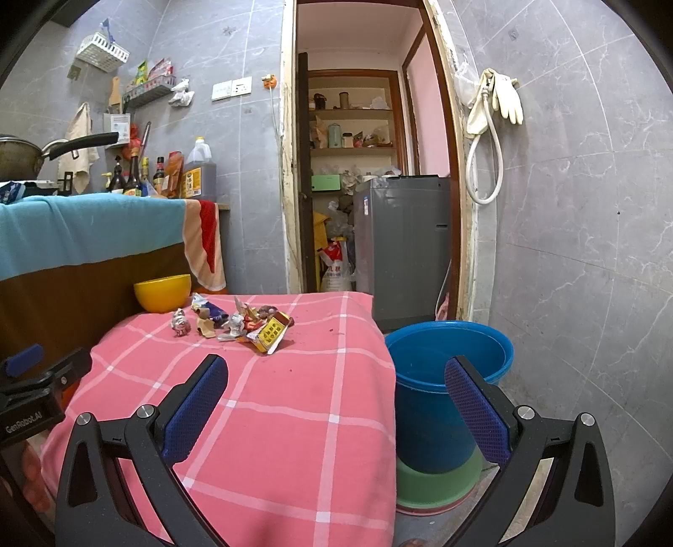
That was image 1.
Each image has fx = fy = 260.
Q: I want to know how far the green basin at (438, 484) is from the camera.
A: 0.383 meters
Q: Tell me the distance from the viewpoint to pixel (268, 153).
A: 0.805 meters
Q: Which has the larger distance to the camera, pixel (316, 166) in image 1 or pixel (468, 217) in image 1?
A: pixel (316, 166) in image 1
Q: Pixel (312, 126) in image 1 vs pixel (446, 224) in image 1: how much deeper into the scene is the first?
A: 0.589 meters
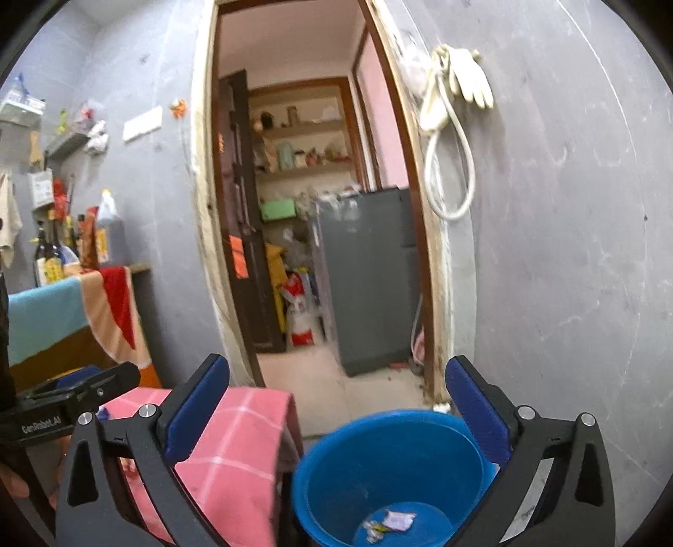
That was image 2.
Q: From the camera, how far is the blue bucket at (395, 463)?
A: 0.361 meters
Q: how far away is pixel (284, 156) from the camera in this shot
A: 1.766 meters
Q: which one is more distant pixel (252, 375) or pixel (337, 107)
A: pixel (337, 107)
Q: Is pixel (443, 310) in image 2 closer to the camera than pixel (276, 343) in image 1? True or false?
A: false
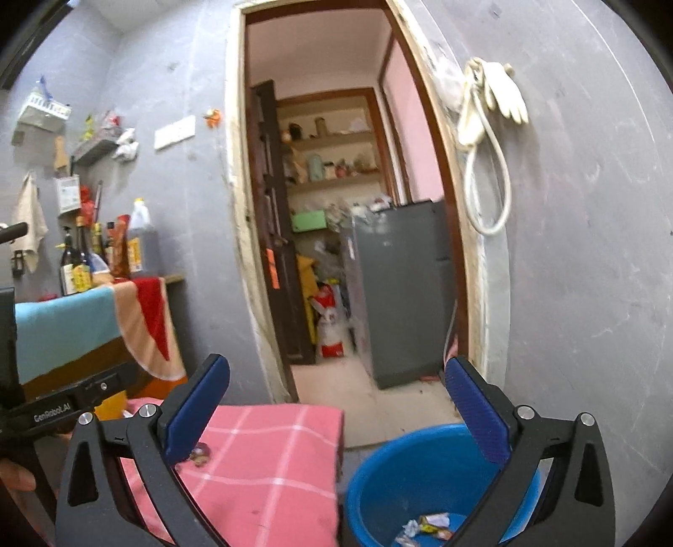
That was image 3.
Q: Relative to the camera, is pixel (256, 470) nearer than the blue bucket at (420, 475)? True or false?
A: true
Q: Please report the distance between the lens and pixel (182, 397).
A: 0.071 meters
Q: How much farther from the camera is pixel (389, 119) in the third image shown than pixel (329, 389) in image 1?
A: 1.369 meters
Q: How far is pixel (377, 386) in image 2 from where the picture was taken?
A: 1.056 meters
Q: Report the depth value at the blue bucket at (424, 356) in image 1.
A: 0.541 meters
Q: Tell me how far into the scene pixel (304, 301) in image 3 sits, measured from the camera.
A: 1.585 meters
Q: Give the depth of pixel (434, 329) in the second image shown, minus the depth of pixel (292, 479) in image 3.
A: 0.616 meters
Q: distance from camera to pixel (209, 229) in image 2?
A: 0.669 meters
